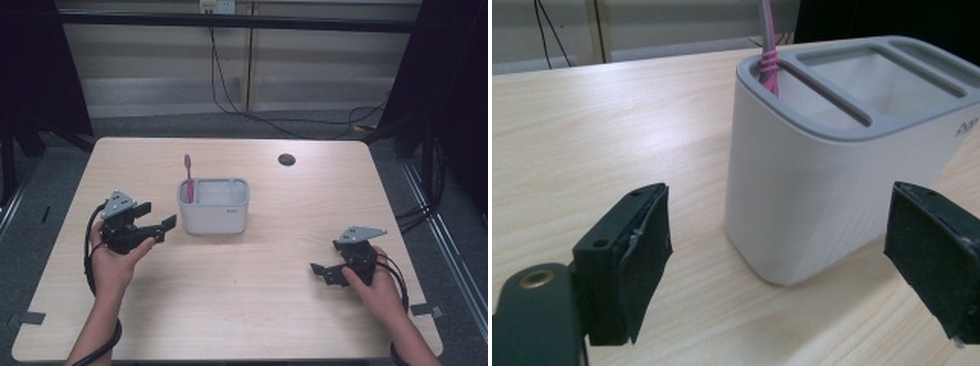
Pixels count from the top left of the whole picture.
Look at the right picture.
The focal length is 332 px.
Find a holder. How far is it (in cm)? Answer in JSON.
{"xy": [851, 176], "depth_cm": 13.8}
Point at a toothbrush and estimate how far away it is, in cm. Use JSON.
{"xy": [768, 46], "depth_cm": 15.1}
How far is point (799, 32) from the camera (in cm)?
143.5
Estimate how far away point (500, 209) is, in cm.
21.3
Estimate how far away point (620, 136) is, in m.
0.285
